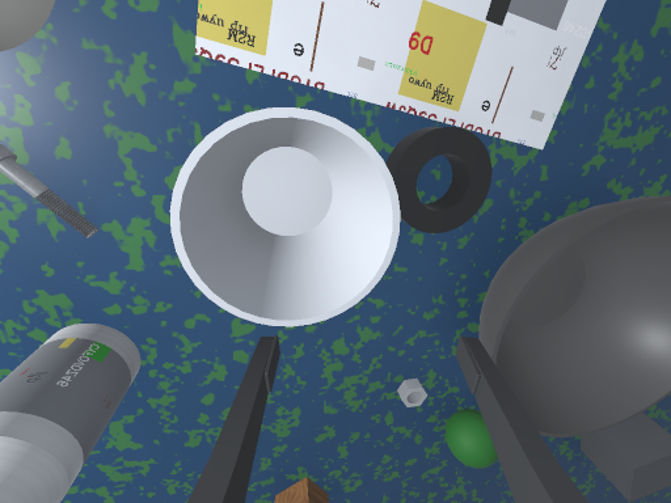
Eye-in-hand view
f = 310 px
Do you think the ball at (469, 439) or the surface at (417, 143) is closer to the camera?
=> The surface at (417, 143).
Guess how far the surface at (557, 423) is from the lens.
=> 217 millimetres.
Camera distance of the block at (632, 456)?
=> 272 millimetres.
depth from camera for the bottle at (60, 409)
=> 144 millimetres.
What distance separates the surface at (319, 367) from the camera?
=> 235 millimetres.
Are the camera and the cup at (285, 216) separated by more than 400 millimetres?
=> No.
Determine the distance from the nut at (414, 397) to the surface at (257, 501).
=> 172 millimetres.
